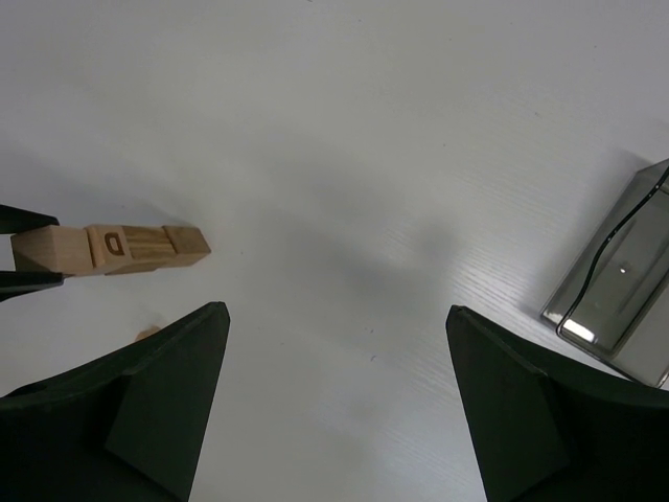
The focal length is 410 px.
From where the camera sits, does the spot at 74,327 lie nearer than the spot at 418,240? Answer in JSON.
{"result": false}
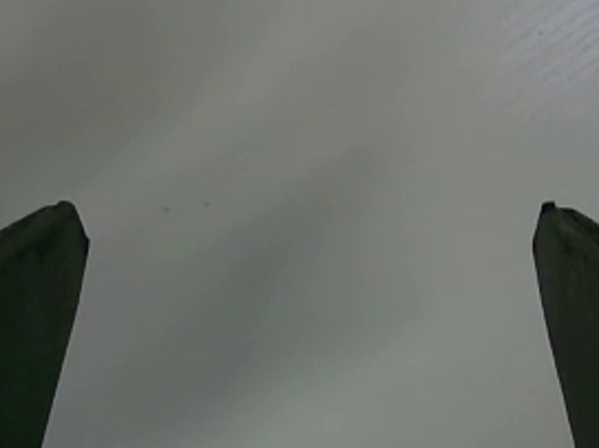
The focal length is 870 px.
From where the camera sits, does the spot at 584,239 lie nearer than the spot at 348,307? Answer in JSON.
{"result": true}
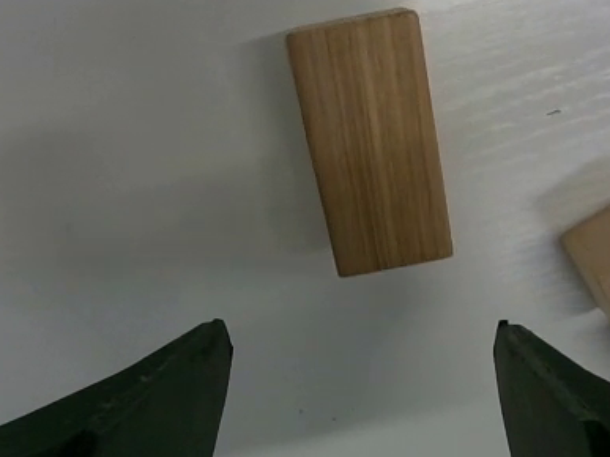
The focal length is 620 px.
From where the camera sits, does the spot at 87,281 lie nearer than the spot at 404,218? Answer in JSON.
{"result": false}
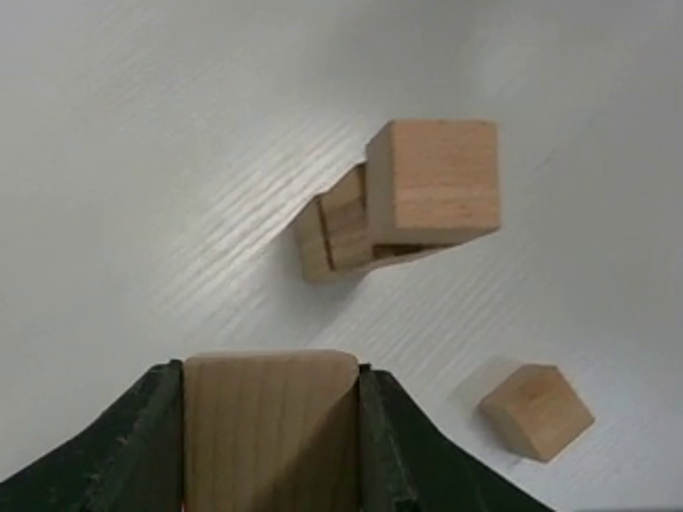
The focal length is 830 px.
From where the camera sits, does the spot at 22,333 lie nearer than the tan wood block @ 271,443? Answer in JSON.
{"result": false}
